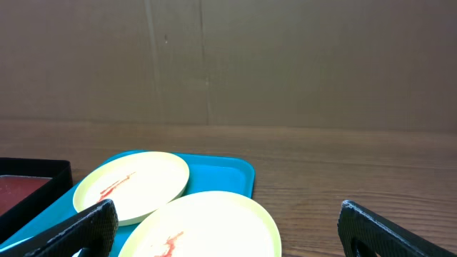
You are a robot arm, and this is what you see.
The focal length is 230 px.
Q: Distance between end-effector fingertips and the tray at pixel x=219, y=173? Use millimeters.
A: The tray at pixel x=219, y=173 sits 336mm from the gripper's fingertips.
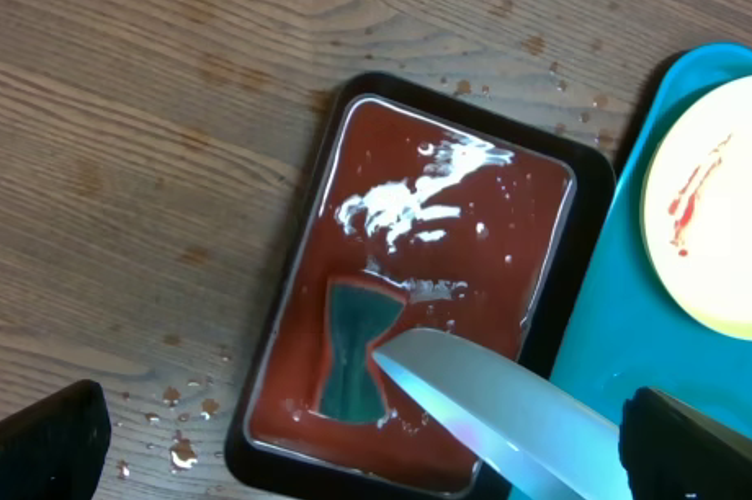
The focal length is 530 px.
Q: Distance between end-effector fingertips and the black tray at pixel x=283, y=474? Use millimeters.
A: The black tray at pixel x=283, y=474 sits 308mm from the gripper's fingertips.
